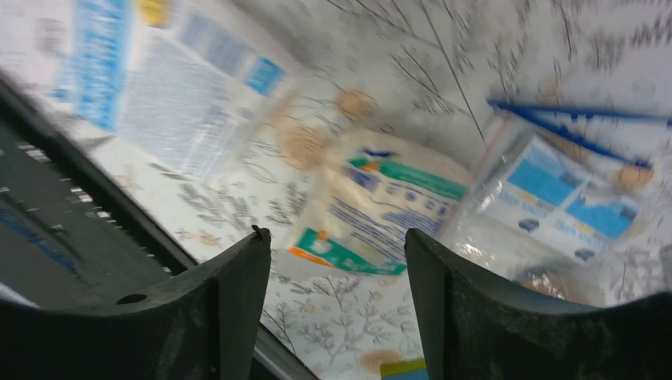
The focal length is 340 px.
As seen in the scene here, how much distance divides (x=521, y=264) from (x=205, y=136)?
0.224 m

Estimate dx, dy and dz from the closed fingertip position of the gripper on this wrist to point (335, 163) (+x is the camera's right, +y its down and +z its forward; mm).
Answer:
(-1, -35, 36)

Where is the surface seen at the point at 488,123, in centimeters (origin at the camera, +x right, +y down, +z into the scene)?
(8.2, -3.8, 18.7)

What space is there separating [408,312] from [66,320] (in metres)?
0.260

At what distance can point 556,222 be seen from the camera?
21.1cm

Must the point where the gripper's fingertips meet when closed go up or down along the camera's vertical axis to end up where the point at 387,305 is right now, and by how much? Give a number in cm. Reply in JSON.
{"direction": "down", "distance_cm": 7.0}

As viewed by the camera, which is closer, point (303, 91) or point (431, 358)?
point (431, 358)

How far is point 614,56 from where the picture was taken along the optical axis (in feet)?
0.548

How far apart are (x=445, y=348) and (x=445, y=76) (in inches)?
5.23

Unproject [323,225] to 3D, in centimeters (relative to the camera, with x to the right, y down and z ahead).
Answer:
(-0.9, 1.8, 19.7)

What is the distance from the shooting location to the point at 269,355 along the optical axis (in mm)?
306

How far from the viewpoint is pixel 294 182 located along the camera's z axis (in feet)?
0.685

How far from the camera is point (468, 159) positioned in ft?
0.650

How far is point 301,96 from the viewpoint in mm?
180

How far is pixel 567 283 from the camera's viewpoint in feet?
0.747

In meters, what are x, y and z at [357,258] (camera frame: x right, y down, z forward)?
(0.011, 0.039, 0.209)

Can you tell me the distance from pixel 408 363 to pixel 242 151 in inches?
9.66

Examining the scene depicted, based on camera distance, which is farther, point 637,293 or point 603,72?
point 637,293

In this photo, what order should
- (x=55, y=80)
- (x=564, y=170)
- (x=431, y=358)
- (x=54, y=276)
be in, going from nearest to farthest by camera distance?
1. (x=431, y=358)
2. (x=55, y=80)
3. (x=564, y=170)
4. (x=54, y=276)

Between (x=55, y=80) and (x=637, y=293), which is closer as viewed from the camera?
(x=55, y=80)

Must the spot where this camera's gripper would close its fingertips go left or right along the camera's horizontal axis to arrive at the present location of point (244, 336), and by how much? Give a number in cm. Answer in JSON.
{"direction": "left", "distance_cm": 2.9}

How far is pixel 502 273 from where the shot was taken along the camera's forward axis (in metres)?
0.248

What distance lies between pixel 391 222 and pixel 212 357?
0.440 feet

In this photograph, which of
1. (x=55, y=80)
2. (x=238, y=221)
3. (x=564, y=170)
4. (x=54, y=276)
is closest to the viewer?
(x=55, y=80)

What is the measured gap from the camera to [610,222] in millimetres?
209

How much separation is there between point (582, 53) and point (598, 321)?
17.5 cm

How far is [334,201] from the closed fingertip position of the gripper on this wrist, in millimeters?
46
